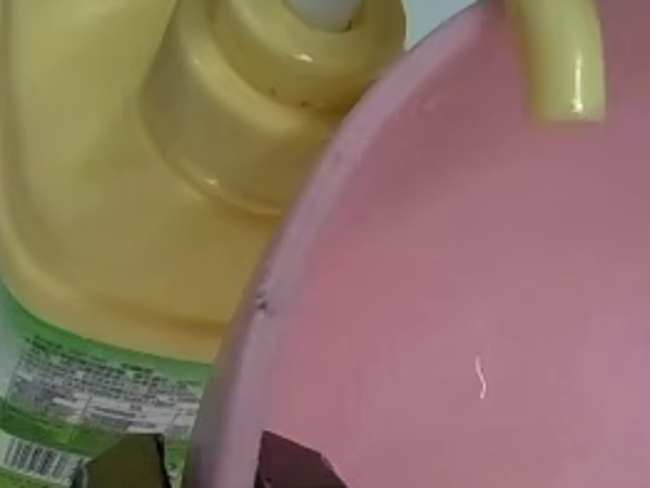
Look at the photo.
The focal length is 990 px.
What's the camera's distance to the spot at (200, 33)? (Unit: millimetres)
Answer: 125 millimetres
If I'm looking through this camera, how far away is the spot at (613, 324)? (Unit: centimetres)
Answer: 13.8 centimetres
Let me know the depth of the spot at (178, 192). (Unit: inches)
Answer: 5.2 inches
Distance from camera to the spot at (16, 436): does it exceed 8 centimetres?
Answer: yes
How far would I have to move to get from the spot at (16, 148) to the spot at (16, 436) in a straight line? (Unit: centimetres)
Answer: 5.8 centimetres
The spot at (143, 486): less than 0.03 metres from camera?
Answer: no
